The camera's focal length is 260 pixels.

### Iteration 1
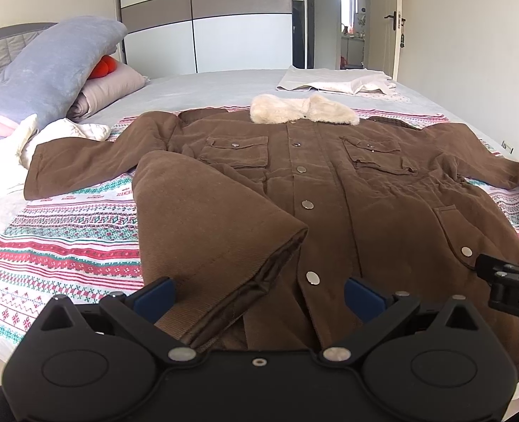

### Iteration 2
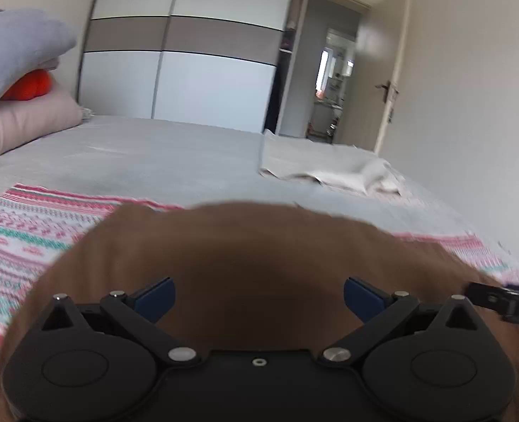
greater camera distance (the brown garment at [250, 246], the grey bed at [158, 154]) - The grey bed
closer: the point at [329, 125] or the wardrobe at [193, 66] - The wardrobe at [193, 66]
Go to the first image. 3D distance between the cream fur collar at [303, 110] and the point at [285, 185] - 36.6 centimeters
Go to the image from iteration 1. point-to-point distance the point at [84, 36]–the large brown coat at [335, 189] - 124.5 centimeters
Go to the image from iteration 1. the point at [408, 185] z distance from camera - 34.9 centimeters
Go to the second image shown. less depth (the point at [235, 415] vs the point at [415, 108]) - The point at [235, 415]
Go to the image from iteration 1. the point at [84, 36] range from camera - 78.9 centimeters
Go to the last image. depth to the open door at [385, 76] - 181.5 centimeters
